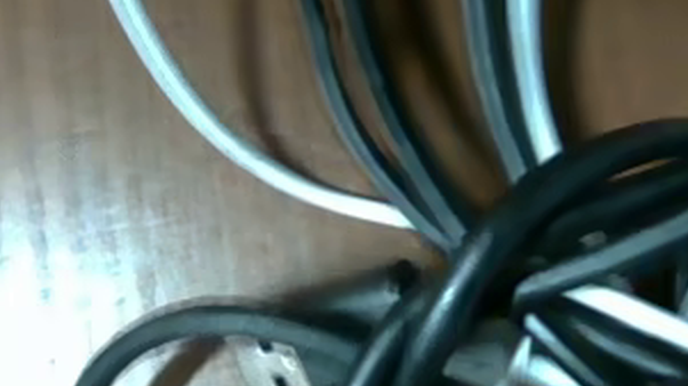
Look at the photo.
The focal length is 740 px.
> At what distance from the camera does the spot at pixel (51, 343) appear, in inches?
4.7 inches
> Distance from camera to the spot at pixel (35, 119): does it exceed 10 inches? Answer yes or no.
No
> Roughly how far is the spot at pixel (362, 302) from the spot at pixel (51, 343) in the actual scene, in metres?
0.052 metres
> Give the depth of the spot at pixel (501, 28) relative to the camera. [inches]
4.3 inches
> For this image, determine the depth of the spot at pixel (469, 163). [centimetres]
11.4 centimetres
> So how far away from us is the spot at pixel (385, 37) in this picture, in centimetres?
11.7 centimetres
